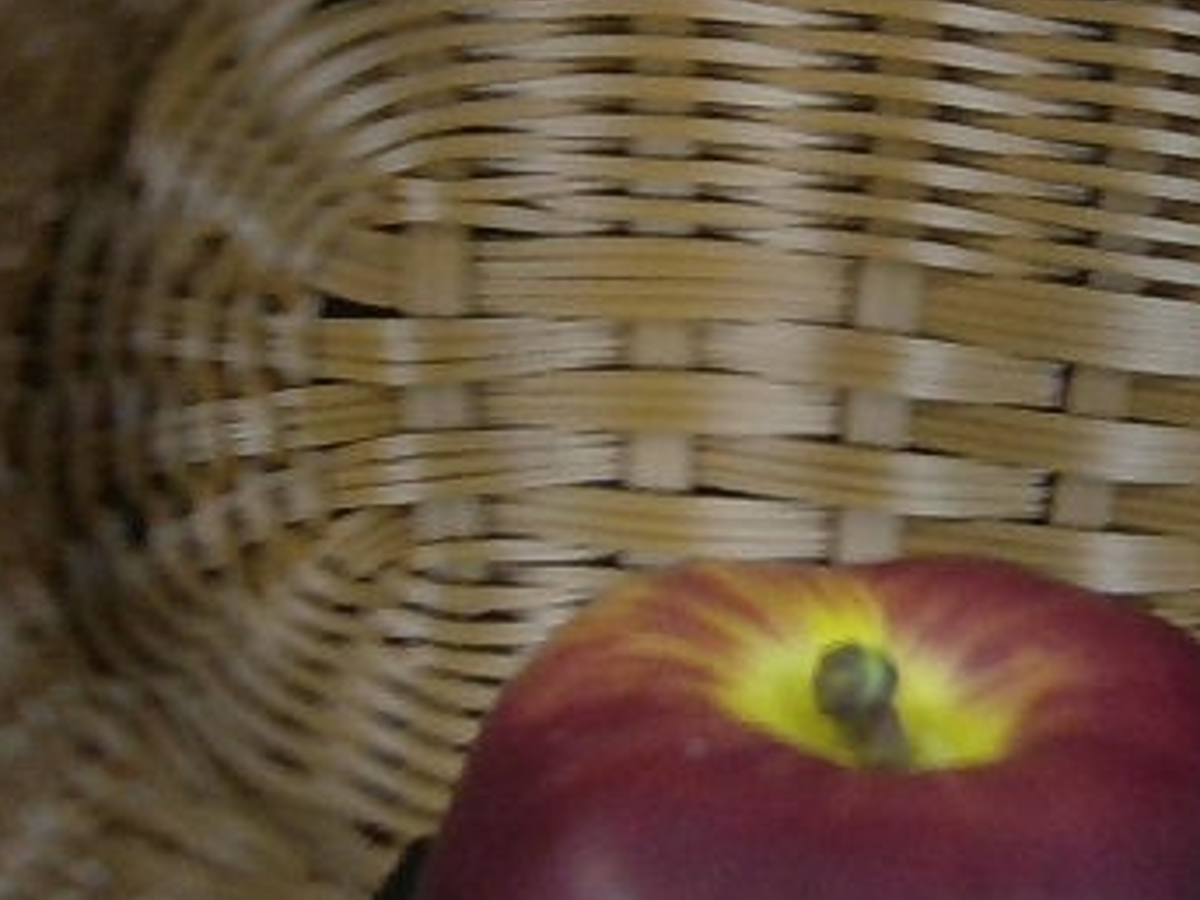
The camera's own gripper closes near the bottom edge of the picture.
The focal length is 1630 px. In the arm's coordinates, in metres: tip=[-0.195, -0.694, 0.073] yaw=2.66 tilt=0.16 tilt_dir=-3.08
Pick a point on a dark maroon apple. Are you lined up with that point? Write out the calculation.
Dark maroon apple: at (886, 891)
Going straight down, the gripper lands at: (765, 684)
Gap right in the image ~ -0.008 m (as if seen from straight overhead; perspective puts the point's pixel right of the landing spot)
Gap up in the image ~ 0.018 m (as if seen from straight overhead; perspective puts the point's pixel below the landing spot)
Image right, in the arm's axes = (cos(yaw), sin(yaw)) = (cos(2.66), sin(2.66)) = (-0.886, 0.463)
Image up, in the arm's axes = (-sin(yaw), cos(yaw)) = (-0.463, -0.886)
Move = gap right * image right + gap up * image up = -0.008 * (-0.886, 0.463) + 0.018 * (-0.463, -0.886) = (-0.001, -0.020) m
New position = tip + move = (-0.195, -0.694) + (-0.001, -0.020) = (-0.196, -0.714) m
Distance to move = sqrt((-0.001)**2 + (-0.020)**2) = 0.02002 m
Lined up (within 0.02 m)? 0.02002 >= 0.02, so no
